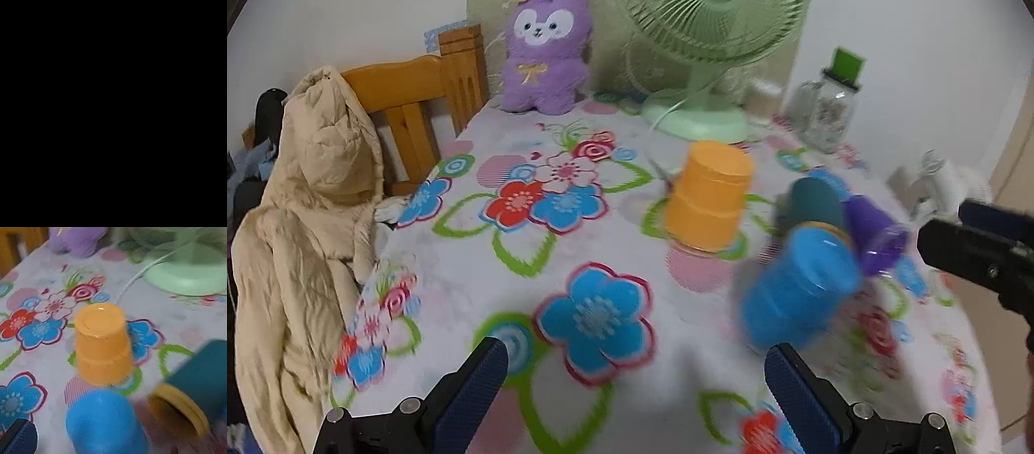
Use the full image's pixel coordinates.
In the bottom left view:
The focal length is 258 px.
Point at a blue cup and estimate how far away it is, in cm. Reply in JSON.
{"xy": [105, 434], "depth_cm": 17.4}
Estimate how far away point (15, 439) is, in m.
0.089
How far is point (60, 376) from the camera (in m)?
0.305
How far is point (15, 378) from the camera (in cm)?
30.1
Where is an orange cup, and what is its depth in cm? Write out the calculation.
Position in the image: (103, 344)
Endpoints: (74, 348), (131, 341)
Size in pixels = sqrt((131 - 74)^2 + (348 - 341)^2) = 57 px
Actual size ≈ 6.0 cm
Depth = focal length * actual size / size in pixels = 258 * 6.0 / 57 = 27.2 cm
